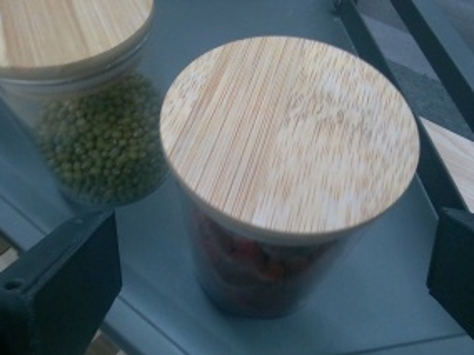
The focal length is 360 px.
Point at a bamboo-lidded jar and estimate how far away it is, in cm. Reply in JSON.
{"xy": [52, 49], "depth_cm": 10.8}
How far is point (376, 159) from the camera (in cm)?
8.9
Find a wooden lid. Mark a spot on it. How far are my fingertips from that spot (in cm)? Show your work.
Where the fingertips would meet: at (271, 221), depth ≈ 11.2 cm
Wooden lid: at (289, 129), depth ≈ 9.3 cm
Forward = object depth − fingertip depth = 9.3 − 11.2 = -1.9 cm
Right of the fingertips ≈ 0.3 cm
Down from the fingertips ≈ -2.5 cm
Distance = √(forward² + right² + down²) = √((-1.9)² + 0.3² + (-2.5)²) = 3.2 cm
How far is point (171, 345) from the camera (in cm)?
12.6
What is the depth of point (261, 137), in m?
0.091
